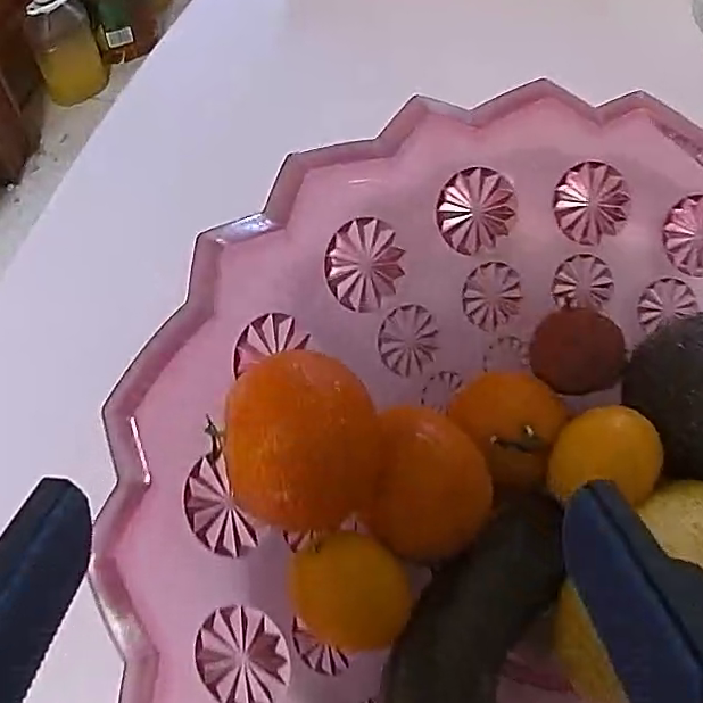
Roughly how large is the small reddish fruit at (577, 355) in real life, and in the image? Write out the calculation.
Real size ≈ 2.8 cm
Edge pixels: (577, 307), (577, 395)
Size in the image = 395 - 307 = 88 px
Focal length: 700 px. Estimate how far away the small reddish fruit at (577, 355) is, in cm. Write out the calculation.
Depth = focal length * real size / size in the image = 700 * 2.8 / 88 = 22.3 cm
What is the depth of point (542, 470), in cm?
19.4
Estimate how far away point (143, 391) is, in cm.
17.4
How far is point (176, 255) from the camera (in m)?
0.271
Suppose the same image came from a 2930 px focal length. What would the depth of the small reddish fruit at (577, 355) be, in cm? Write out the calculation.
Depth = focal length * real size / size in the image = 2930 * 2.8 / 88 = 93.2 cm
